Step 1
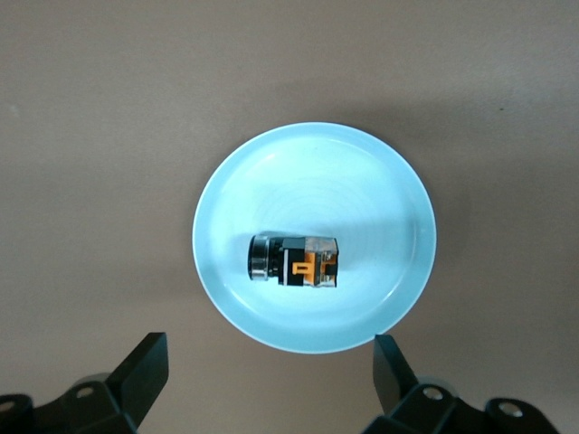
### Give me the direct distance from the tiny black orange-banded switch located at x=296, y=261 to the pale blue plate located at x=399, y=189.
~9.5 cm

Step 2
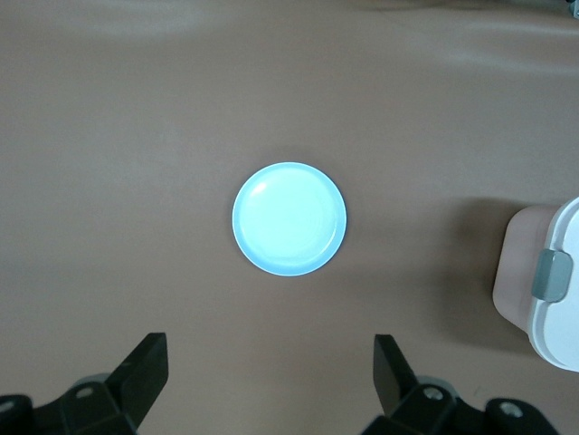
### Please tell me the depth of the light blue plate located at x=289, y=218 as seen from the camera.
~58.5 cm

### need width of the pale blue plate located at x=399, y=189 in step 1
~18.6 cm

